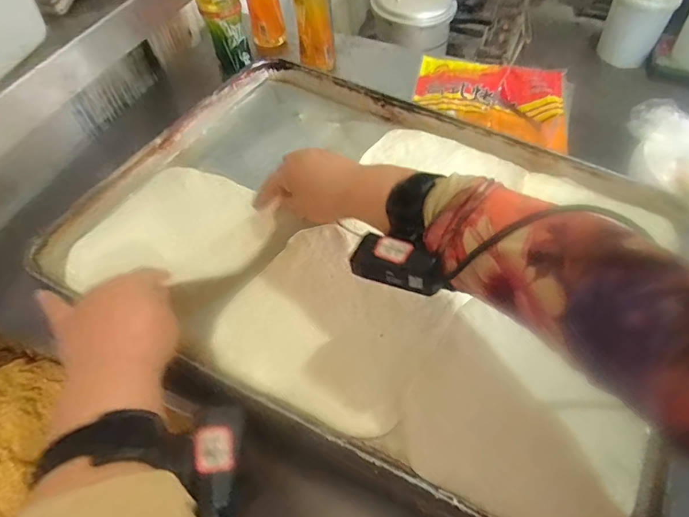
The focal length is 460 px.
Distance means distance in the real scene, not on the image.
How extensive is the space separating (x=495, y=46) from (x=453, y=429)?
6.526 feet

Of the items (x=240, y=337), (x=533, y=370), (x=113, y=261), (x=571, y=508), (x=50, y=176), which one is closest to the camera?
(x=571, y=508)

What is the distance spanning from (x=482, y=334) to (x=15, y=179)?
2.580 ft

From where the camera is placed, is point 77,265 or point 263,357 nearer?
point 263,357

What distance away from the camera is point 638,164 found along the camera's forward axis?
95.1 cm

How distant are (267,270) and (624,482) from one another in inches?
14.54

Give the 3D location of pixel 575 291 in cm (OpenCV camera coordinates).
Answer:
(14.1, 2.0, 26.1)

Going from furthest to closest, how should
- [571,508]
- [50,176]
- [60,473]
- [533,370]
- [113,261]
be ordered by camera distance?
[50,176]
[113,261]
[533,370]
[571,508]
[60,473]

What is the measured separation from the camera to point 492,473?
35.7 centimetres

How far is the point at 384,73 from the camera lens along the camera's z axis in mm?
1027

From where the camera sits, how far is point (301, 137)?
1.934 feet

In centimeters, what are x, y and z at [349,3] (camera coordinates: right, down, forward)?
(3.2, -92.4, 170.3)

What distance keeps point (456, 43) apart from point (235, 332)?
176.5cm

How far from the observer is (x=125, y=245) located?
51.2cm

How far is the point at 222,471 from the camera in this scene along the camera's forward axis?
285 mm

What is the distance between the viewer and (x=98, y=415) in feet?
0.933

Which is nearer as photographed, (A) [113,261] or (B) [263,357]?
(B) [263,357]

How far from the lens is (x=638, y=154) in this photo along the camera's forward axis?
938mm

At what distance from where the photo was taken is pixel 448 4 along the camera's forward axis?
5.003 ft

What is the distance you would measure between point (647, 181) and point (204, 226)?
96.7 centimetres

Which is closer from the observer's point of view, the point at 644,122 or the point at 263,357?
the point at 263,357

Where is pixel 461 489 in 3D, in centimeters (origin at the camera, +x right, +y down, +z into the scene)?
(9.5, 18.4, 35.0)
